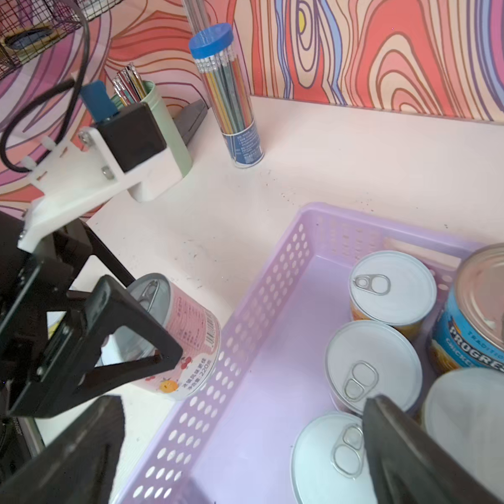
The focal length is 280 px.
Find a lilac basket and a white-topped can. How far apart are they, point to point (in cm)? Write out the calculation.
Lilac basket: pixel (218, 452), depth ≈ 29.0 cm
White-topped can: pixel (392, 282), depth ≈ 27.6 cm
Offset across the image ≈ 23.8 cm
Depth offset = 29.0 - 27.6 = 1.4 cm
Total distance = sqrt(offset across the image^2 + depth offset^2) = sqrt(23.8^2 + 1.4^2) = 23.8 cm
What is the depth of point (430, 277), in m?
0.268
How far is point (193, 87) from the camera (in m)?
0.750
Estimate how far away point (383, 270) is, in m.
0.286
